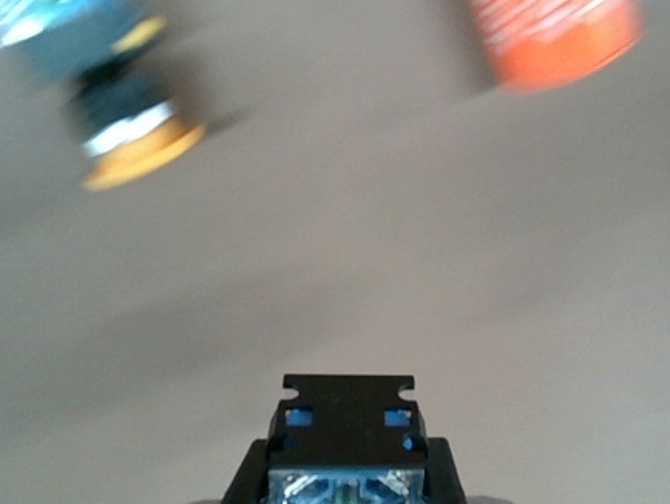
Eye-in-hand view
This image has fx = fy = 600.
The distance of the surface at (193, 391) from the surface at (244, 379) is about 2.5 centimetres.
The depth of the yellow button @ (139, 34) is 20.0 centimetres.
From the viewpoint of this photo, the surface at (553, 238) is 27.2 centimetres away.
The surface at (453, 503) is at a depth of 12.3 centimetres.
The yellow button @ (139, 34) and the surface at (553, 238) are 19.2 centimetres apart.
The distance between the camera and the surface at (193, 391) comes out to 29.4 centimetres.
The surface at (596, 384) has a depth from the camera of 31.5 centimetres.
